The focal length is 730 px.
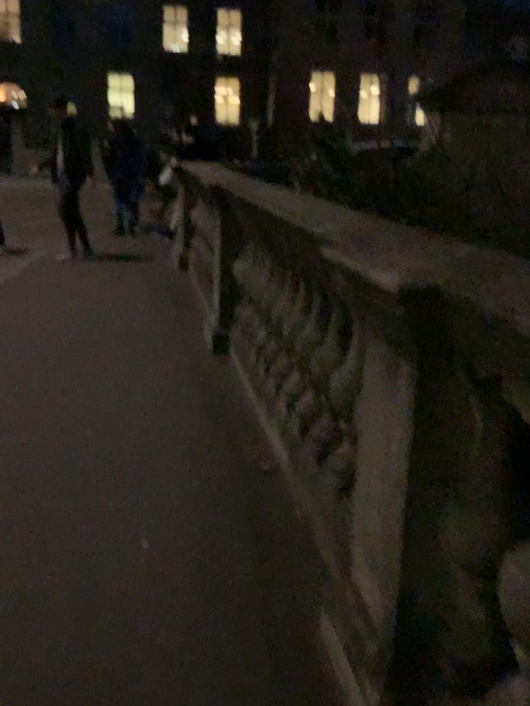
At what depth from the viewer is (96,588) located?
220 centimetres

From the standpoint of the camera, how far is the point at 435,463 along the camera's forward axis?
4.85 feet

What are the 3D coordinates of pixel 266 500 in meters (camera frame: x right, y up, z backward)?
(0.01, -0.57, -2.79)

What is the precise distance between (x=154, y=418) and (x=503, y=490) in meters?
2.33

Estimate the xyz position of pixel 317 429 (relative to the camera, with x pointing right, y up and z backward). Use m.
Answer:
(0.19, -0.28, -2.65)

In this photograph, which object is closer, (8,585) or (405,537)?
(405,537)

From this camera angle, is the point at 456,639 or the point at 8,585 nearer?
the point at 456,639

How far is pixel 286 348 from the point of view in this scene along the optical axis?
3.20 m

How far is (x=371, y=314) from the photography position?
154cm

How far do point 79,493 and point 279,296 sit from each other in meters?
1.28

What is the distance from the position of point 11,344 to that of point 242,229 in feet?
5.97

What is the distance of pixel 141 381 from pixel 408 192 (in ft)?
5.81

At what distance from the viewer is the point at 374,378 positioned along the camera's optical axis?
1.87 m

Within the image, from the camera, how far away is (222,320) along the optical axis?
4.60m

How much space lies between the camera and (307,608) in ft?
7.02

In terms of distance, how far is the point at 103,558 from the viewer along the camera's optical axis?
2362 mm

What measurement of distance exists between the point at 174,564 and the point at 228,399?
1588 millimetres

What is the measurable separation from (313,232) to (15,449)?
1.75 metres

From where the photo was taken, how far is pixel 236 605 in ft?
7.02

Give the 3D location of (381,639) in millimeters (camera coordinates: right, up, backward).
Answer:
(267, -656, -1668)
